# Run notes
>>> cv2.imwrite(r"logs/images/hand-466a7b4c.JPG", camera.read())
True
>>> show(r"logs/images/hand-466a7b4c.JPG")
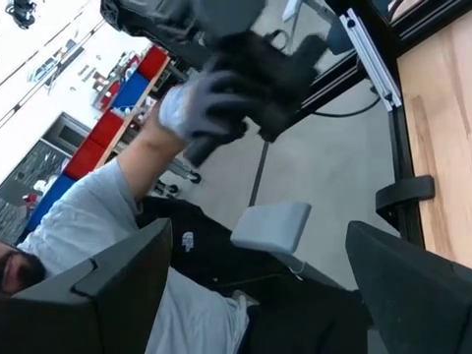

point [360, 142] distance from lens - 1.810 m
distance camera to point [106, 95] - 4.709 m
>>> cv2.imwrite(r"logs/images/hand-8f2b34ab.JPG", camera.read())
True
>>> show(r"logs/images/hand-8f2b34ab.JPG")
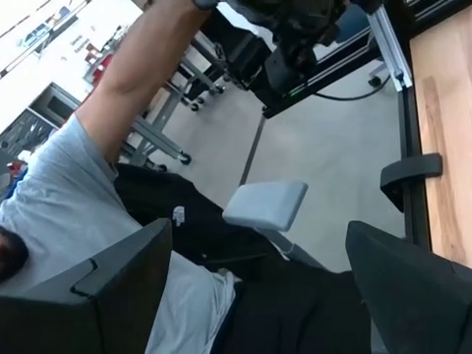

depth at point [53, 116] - 4.516 m
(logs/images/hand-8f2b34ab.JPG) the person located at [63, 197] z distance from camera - 0.520 m
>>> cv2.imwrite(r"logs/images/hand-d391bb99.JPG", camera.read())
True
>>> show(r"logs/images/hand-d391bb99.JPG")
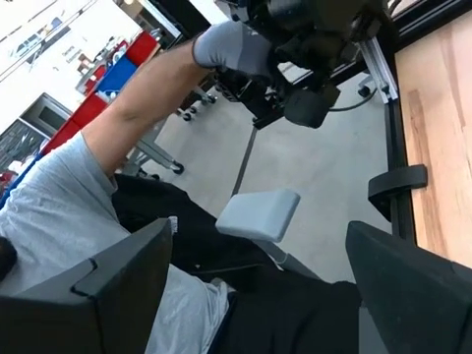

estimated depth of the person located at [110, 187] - 0.576 m
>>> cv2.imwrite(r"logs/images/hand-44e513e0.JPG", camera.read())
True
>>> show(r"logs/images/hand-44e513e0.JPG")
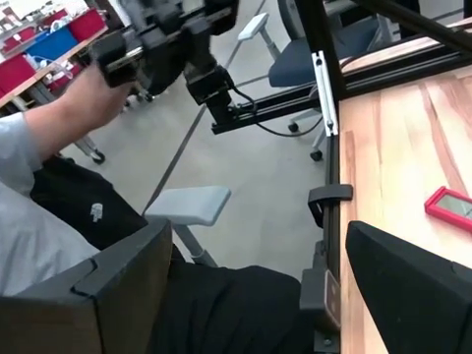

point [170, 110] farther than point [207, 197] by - 2.913 m
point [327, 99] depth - 0.562 m
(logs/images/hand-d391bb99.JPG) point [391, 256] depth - 0.082 m
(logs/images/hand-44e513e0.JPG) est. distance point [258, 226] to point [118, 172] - 1.785 m
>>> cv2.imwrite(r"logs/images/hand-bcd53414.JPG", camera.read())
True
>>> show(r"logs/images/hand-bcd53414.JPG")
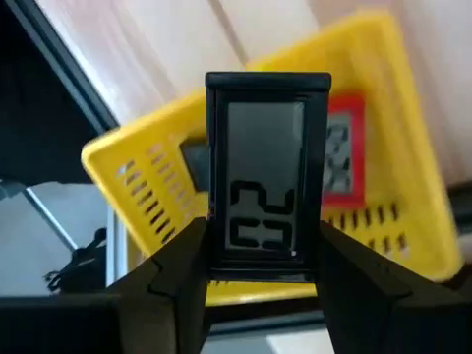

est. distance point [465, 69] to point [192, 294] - 0.158 m
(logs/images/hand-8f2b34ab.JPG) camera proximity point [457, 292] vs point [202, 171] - point [457, 292]
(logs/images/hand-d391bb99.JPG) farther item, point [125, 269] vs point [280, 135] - point [280, 135]
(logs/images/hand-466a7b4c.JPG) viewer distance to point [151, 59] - 3.508 m
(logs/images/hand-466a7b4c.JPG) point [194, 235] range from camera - 0.873 m
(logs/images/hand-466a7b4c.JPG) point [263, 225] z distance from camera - 0.645 m
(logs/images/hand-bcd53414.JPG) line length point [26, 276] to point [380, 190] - 1.783 m
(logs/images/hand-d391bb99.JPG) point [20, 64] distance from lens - 4.063 m
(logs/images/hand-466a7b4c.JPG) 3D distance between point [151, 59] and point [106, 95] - 1.562 m
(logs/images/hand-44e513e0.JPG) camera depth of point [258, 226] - 1.700 m
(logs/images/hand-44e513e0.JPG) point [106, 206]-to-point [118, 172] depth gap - 2.106 m
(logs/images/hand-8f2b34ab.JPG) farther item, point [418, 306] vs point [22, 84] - point [22, 84]
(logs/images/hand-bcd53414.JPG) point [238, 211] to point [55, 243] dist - 1.516 m
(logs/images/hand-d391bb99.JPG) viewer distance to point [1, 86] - 3.955 m
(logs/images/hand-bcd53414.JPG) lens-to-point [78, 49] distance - 0.202 m
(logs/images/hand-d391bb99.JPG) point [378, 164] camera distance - 1.562 m
